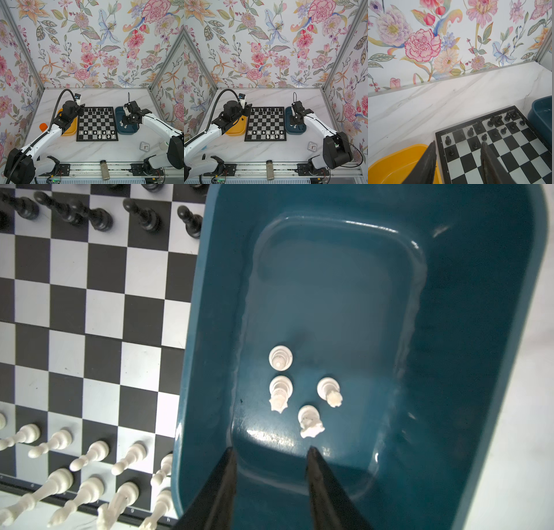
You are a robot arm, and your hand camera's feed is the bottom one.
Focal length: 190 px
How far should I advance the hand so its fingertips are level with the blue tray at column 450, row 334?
About 0.051m.
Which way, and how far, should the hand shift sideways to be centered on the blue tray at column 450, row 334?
0.117m to the right, more or less.
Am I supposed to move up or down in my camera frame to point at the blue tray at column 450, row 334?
Move up in the image.
